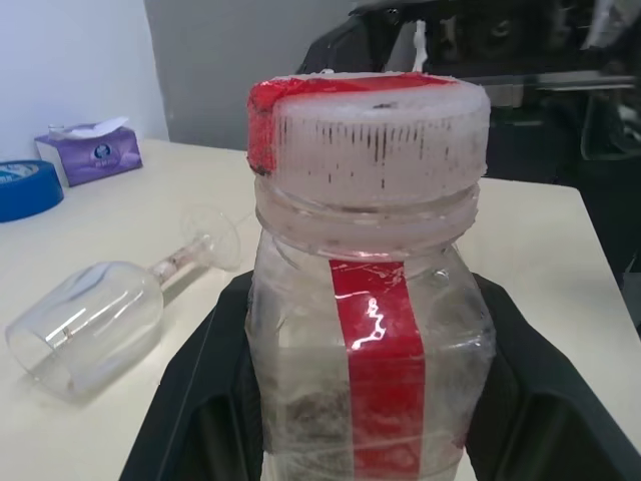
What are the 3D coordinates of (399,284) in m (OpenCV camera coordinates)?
(0.012, 0.007, 0.063)

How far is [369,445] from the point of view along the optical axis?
0.214 feet

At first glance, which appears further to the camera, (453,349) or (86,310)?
(86,310)

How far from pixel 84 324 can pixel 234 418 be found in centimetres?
22.5

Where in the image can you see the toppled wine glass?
(95,312)

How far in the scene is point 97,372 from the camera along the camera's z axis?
25.0 cm

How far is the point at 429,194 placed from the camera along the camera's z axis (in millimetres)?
59

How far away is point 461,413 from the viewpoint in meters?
0.066

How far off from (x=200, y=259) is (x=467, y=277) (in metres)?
0.331

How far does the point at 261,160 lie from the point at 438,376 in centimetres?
4.3

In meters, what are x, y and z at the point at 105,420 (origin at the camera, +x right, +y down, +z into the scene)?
(-0.130, 0.108, 0.236)

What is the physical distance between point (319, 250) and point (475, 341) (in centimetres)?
2.8

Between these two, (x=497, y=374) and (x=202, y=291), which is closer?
(x=497, y=374)

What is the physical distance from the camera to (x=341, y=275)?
0.063 m

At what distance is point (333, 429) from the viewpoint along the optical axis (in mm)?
65

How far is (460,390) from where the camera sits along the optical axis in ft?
0.209

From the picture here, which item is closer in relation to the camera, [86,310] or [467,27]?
[467,27]

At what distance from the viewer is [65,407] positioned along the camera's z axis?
244mm
